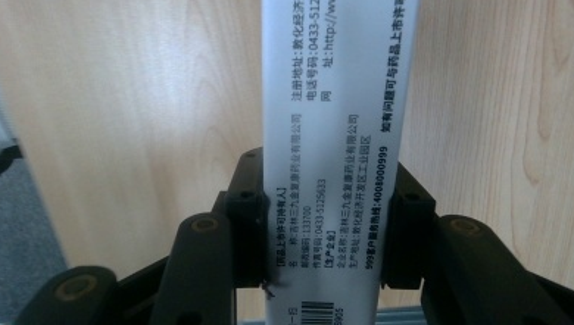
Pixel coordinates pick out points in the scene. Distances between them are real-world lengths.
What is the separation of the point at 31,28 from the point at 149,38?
67mm

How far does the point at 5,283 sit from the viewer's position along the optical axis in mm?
1016

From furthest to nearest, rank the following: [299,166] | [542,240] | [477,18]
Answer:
[542,240], [477,18], [299,166]

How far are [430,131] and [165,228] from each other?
0.652 ft

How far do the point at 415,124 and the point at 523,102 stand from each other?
7.1 cm

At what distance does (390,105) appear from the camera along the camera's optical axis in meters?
0.067

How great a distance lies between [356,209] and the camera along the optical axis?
0.076 m

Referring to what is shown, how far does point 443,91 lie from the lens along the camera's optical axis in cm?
20.4

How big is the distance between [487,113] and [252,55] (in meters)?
0.158

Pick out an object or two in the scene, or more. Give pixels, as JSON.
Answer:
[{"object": "carton", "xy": [333, 175]}]

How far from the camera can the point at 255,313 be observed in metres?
0.266

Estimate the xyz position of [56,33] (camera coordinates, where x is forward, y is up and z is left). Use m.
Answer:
(0.182, 0.075, 0.134)

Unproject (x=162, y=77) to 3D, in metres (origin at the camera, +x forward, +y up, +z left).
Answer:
(0.194, 0.052, 0.076)

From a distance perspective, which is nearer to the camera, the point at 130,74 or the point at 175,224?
the point at 130,74

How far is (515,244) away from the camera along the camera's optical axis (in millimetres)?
253

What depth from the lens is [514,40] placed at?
0.195 m

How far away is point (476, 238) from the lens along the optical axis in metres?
0.067
